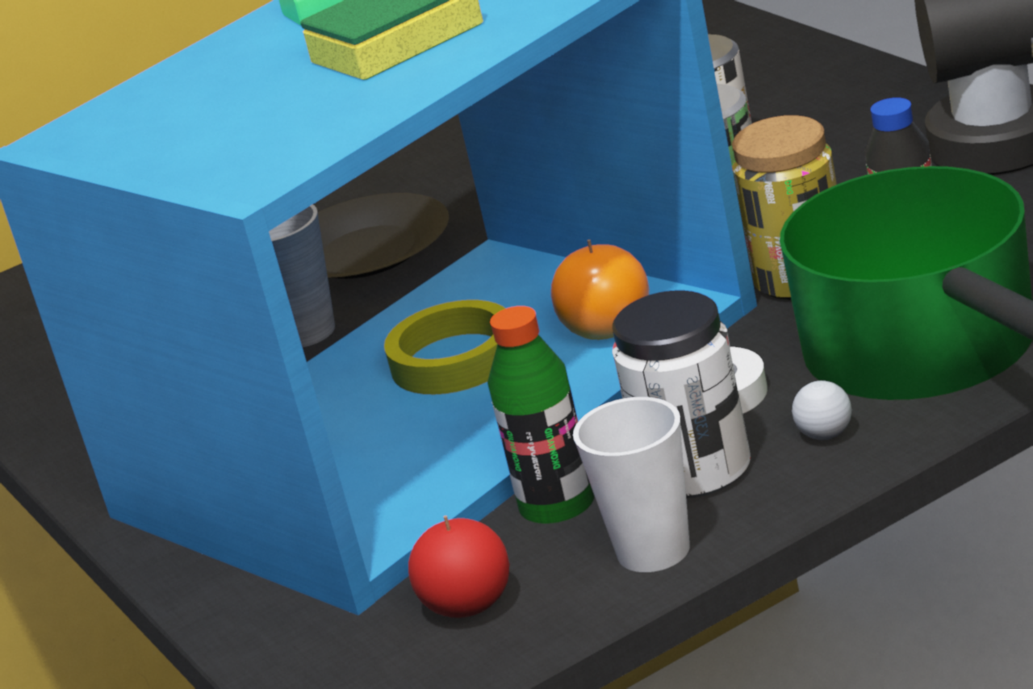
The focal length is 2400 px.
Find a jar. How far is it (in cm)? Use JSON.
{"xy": [687, 377], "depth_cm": 154.5}
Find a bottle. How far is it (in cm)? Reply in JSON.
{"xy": [536, 420], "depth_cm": 156.6}
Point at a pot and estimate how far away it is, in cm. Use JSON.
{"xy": [918, 313], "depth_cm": 161.0}
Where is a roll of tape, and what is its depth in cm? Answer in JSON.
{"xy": [435, 330], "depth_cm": 182.5}
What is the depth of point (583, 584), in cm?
153.4
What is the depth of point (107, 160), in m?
1.55
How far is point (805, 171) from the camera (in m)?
1.75
